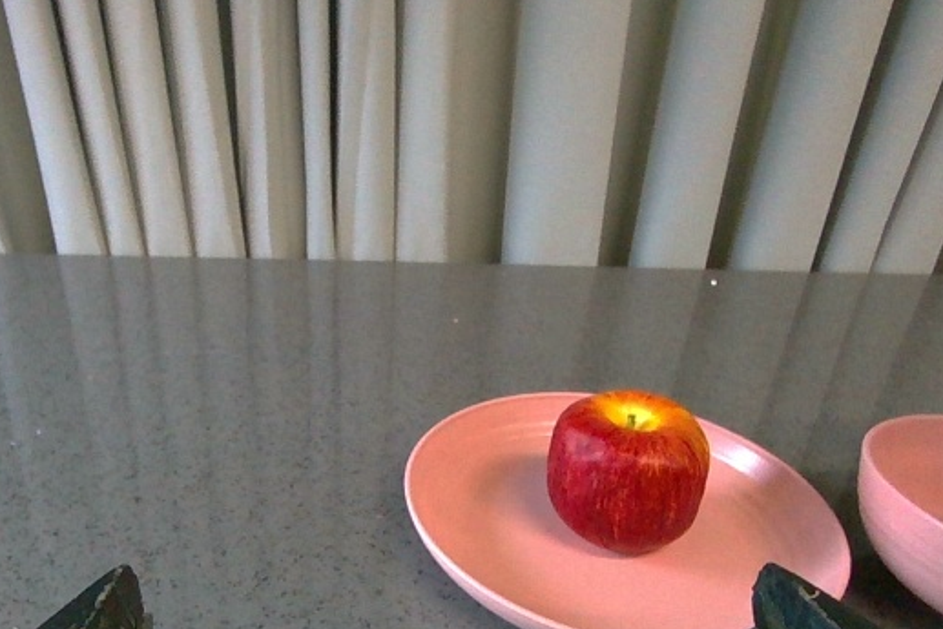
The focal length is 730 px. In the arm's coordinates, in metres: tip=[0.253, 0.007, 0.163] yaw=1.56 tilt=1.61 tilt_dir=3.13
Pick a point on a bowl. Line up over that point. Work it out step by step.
Bowl: pixel (907, 453)
Where the gripper would land: below the picture
Gap right in the picture ~ 0.260 m
Gap up in the picture ~ 0.224 m
Picture right, in the arm's axes = (cos(yaw), sin(yaw)) = (cos(1.56), sin(1.56)) = (0.011, 1.000)
Picture up, in the arm's axes = (-sin(yaw), cos(yaw)) = (-1.000, 0.011)
Move = gap right * picture right + gap up * picture up = 0.260 * (0.011, 1.000) + 0.224 * (-1.000, 0.011) = (-0.221, 0.262) m
Target = tip + move = (0.253, 0.007) + (-0.221, 0.262) = (0.032, 0.269) m
Length of the move = sqrt((-0.221)**2 + 0.262**2) = 0.343 m
Lined up to begin with (within 0.02 m)? 0.343 >= 0.02, so no
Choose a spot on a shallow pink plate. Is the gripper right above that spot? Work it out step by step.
Shallow pink plate: pixel (672, 608)
Where the gripper would land: below the picture
Gap right in the picture ~ 0.126 m
Gap up in the picture ~ 0.156 m
Picture right, in the arm's axes = (cos(yaw), sin(yaw)) = (cos(1.56), sin(1.56)) = (0.011, 1.000)
Picture up, in the arm's axes = (-sin(yaw), cos(yaw)) = (-1.000, 0.011)
Move = gap right * picture right + gap up * picture up = 0.126 * (0.011, 1.000) + 0.156 * (-1.000, 0.011) = (-0.155, 0.128) m
Target = tip + move = (0.253, 0.007) + (-0.155, 0.128) = (0.098, 0.135) m
Length of the move = sqrt((-0.155)**2 + 0.128**2) = 0.201 m
Lined up (within 0.02 m)? 0.201 >= 0.02, so no
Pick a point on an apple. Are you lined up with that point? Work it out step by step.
Apple: pixel (628, 449)
Where the gripper would land: below the picture
Gap right in the picture ~ 0.103 m
Gap up in the picture ~ 0.182 m
Picture right, in the arm's axes = (cos(yaw), sin(yaw)) = (cos(1.56), sin(1.56)) = (0.011, 1.000)
Picture up, in the arm's axes = (-sin(yaw), cos(yaw)) = (-1.000, 0.011)
Move = gap right * picture right + gap up * picture up = 0.103 * (0.011, 1.000) + 0.182 * (-1.000, 0.011) = (-0.181, 0.105) m
Target = tip + move = (0.253, 0.007) + (-0.181, 0.105) = (0.072, 0.112) m
Length of the move = sqrt((-0.181)**2 + 0.105**2) = 0.209 m
Lined up (within 0.02 m)? 0.209 >= 0.02, so no
